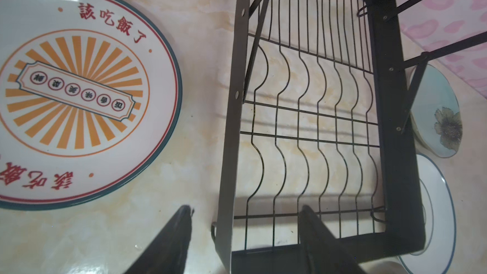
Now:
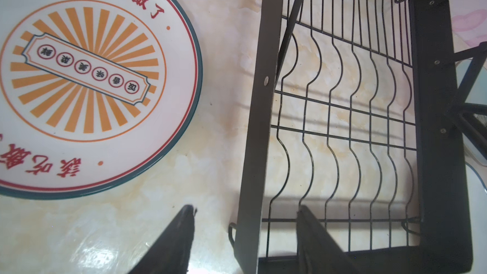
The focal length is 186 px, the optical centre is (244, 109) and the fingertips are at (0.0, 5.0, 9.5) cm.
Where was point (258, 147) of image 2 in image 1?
[231, 152]
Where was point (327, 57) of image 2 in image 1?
[297, 68]
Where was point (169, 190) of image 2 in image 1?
[155, 196]
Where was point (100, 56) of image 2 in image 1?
[88, 79]
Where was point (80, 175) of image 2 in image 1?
[73, 187]
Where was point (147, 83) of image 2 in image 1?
[132, 101]
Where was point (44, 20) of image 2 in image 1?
[35, 49]
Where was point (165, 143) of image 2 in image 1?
[149, 153]
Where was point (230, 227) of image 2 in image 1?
[212, 226]
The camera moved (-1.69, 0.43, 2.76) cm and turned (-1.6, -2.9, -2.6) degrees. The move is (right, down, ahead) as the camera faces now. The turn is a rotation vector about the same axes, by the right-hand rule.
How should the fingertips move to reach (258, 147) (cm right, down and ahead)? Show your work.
Match in image 1: (231, 152)
Lens distortion: small
Without the rotation = (231, 152) rotated by (1.6, 2.9, 2.6) degrees = (239, 146)
Shift in x = 239 - 258 = -19 px
Pixels from centre = 239 - 244 = -5 px
Depth = (focal length * move right - pixels from centre * move ahead) / shift = (186 * (-1.69) - (-5) * 2.76) / (-19) = (-314.34 - (-13.8)) / (-19) = -300.54 / (-19) = 15.8 cm
Right of the camera ~ 1.2 cm
Down from the camera ~ 3.0 cm
Offset = (right, down, depth) - fingertips = (1.2, 3.0, 15.8) - (0.0, 5.0, 9.5) = (1.2, -2.0, 6.3) cm
Between the fingers? no
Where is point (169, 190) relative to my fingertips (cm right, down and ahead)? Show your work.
Match in image 1: (155, 196)
Lens distortion: small
Without the rotation = (155, 196) rotated by (1.6, 2.9, 2.6) degrees = (164, 184)
Shift in y = 184 - 190 = -6 px, too small to triangulate
Estimated depth ~ 18.3 cm
Right of the camera ~ -7.5 cm
Down from the camera ~ 7.4 cm
Offset = (right, down, depth) - fingertips = (-7.5, 7.4, 18.3) - (0.0, 5.0, 9.5) = (-7.5, 2.4, 8.8) cm
Between the fingers? no
